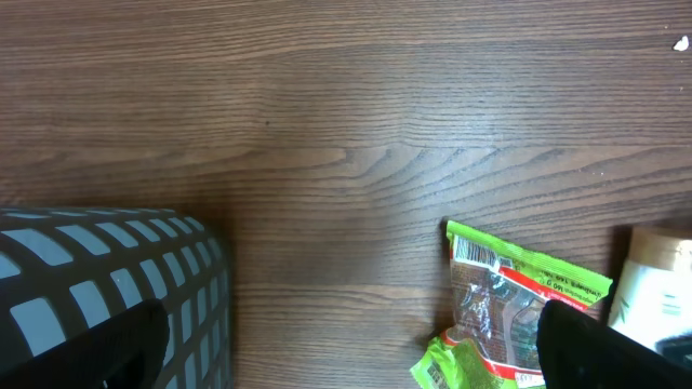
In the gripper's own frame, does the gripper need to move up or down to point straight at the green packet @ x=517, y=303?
down
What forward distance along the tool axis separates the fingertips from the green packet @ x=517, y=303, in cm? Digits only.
13.8
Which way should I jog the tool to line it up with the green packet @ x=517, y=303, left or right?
right
